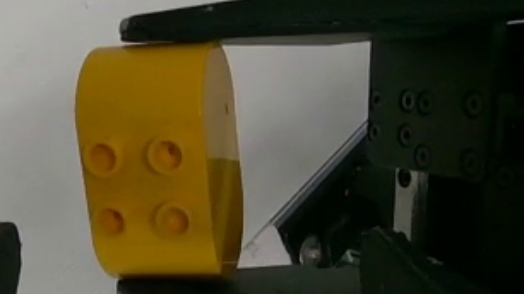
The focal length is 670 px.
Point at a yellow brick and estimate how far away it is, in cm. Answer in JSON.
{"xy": [153, 105], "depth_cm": 15.1}
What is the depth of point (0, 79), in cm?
37.2
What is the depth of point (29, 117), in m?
0.386
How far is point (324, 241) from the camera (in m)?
0.564
